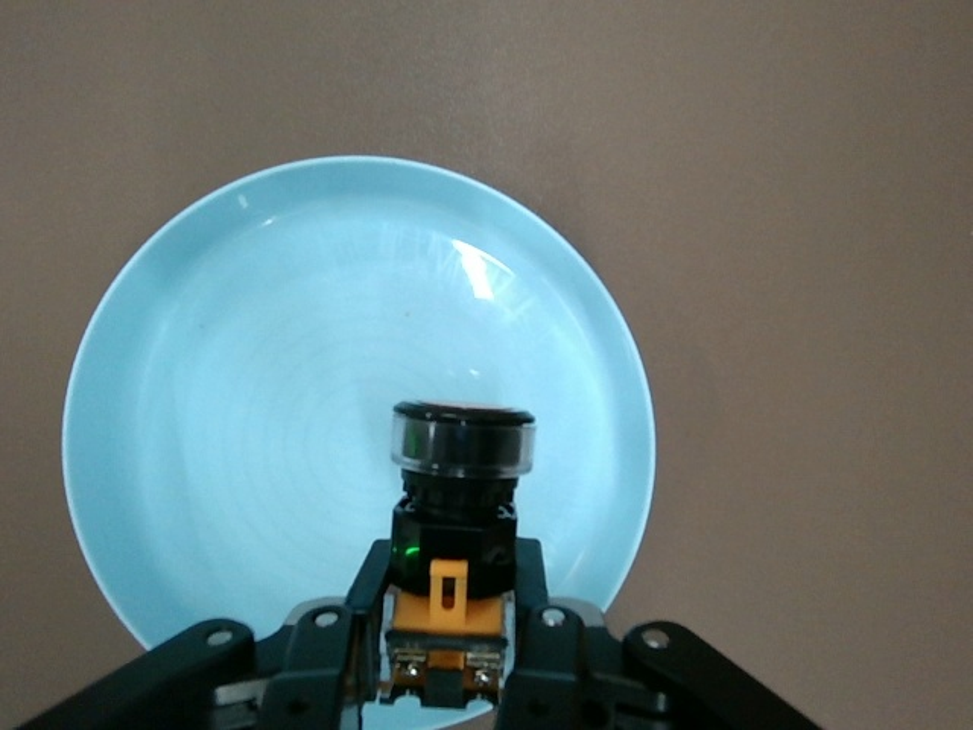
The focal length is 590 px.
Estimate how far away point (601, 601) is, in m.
0.194
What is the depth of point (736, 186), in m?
0.204
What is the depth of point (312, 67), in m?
0.195
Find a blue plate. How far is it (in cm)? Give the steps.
Pixel: (329, 289)
Opposite edges: (64, 416), (643, 368)
Size in pixels = sqrt((643 - 64)^2 + (416 - 368)^2) = 581 px
True size: about 17.9 cm
Distance = focal length * true size / size in pixels = 590 * 17.9 / 581 = 18.2 cm
